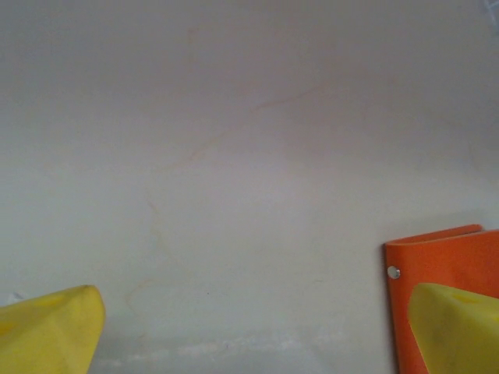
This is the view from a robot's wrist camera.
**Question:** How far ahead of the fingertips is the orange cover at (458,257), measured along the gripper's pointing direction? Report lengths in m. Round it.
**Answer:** 0.05 meters

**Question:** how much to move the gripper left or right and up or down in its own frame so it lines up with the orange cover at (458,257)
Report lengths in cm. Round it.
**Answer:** 10 centimeters to the right, 3 centimeters down

